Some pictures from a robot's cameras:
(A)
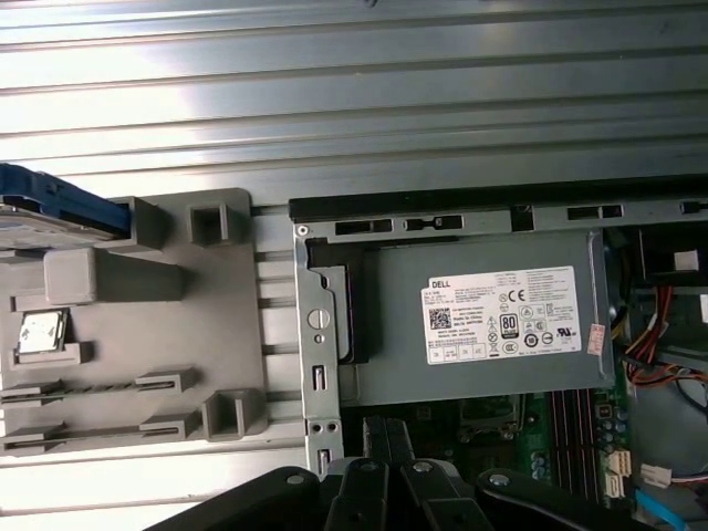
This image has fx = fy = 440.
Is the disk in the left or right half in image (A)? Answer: left
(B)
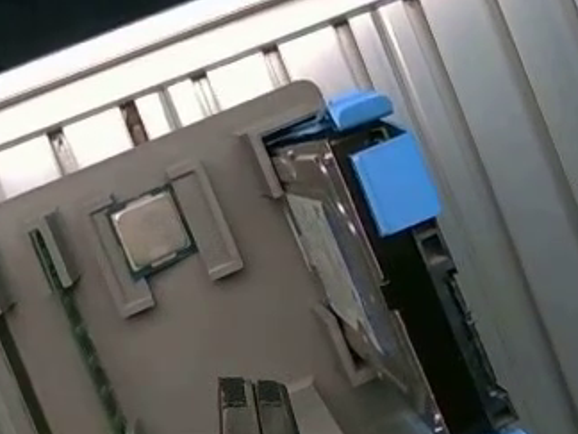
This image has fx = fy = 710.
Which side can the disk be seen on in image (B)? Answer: right
